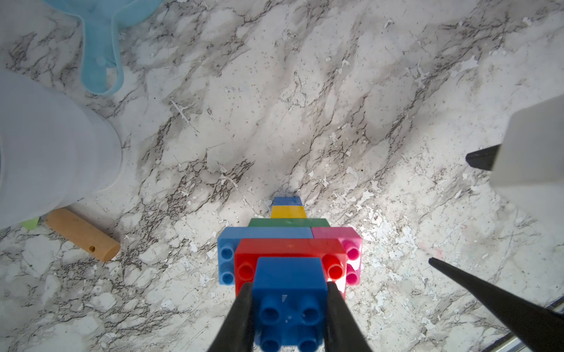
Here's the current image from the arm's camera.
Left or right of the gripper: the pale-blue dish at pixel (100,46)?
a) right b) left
b) left

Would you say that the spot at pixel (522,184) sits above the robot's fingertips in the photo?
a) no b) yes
b) yes

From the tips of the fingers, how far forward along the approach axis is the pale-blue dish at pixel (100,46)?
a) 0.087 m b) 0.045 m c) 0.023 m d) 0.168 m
d) 0.168 m

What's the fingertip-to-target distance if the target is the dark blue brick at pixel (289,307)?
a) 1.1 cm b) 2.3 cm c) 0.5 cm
b) 2.3 cm

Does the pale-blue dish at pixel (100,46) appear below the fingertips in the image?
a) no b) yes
a) no

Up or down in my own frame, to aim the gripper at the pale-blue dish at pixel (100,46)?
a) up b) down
a) up

